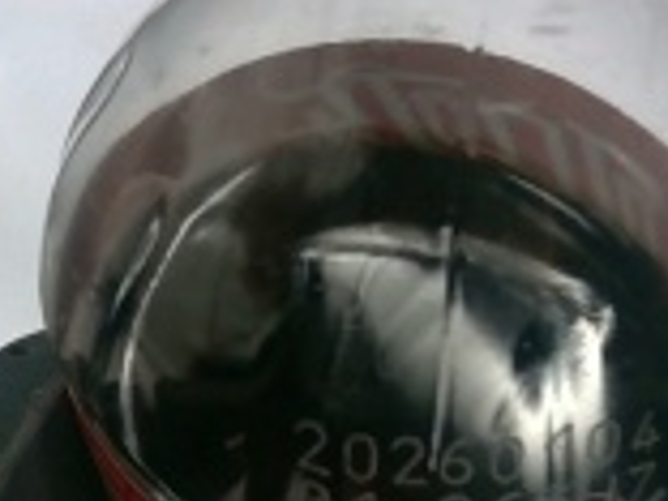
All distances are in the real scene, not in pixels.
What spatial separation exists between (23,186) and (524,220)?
0.728 ft

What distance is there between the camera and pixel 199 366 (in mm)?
68

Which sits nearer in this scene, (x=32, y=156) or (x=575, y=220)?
(x=575, y=220)

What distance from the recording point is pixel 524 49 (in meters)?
0.07

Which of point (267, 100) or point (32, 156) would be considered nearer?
point (267, 100)

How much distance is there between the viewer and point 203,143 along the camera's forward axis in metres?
0.07

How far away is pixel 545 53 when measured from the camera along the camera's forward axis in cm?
6.5

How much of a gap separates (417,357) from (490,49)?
22 millimetres

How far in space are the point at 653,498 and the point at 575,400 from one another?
0.040ft

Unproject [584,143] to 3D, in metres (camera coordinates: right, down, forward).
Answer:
(0.017, -0.007, 0.066)

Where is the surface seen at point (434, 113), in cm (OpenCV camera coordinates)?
(0.7, -0.9, 6.6)

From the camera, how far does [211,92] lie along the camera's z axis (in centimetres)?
7.1

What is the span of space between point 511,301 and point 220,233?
0.070ft

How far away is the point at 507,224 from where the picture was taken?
0.07 metres

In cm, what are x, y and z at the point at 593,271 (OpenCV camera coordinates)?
(1.8, 0.2, 6.6)

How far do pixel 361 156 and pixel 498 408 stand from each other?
20 mm

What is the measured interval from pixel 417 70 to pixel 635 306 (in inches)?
0.90

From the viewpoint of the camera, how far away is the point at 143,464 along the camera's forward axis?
0.07 meters

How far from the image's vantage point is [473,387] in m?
0.07

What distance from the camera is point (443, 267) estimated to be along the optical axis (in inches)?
2.55

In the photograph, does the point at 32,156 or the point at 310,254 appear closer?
the point at 310,254
